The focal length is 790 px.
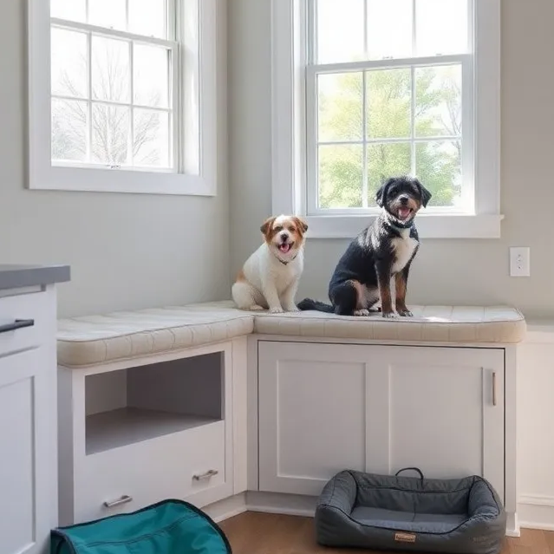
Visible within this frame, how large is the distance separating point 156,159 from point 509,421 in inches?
70.8

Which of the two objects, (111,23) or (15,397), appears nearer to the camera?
(15,397)

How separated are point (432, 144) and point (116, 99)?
52.8 inches

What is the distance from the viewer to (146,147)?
3344 mm

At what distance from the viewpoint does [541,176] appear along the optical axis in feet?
10.2

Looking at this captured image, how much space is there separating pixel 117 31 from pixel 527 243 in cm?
187

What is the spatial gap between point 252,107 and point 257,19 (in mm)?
395

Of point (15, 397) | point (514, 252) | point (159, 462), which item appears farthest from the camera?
point (514, 252)

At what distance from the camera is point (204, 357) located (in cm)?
298

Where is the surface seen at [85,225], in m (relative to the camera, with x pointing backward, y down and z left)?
(-3.02, -0.20, 0.73)

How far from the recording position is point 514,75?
313 cm

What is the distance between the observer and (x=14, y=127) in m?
2.75

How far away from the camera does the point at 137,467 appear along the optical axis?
256cm

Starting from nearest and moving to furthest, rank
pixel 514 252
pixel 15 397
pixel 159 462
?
pixel 15 397 < pixel 159 462 < pixel 514 252

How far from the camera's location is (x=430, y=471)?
2766 mm

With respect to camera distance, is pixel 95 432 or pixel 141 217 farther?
pixel 141 217

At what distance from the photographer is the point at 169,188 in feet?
10.9

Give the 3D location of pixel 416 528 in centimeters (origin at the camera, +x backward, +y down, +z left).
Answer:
(-251, 79, -44)

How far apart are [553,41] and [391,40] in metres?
0.69

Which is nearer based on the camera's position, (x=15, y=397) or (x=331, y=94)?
(x=15, y=397)

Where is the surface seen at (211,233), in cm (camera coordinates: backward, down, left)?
(-355, -20, 30)

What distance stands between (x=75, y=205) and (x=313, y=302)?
3.29 ft

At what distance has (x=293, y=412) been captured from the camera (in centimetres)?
290
